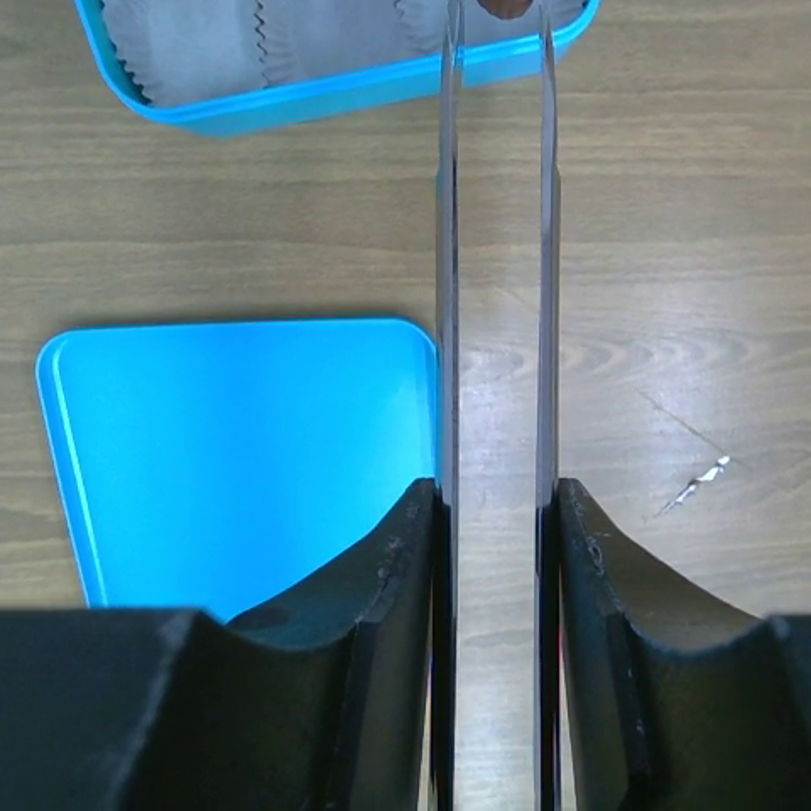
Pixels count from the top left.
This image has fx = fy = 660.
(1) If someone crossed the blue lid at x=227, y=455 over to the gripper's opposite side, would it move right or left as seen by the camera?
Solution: right
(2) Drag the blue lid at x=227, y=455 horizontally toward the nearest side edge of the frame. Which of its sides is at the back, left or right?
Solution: right
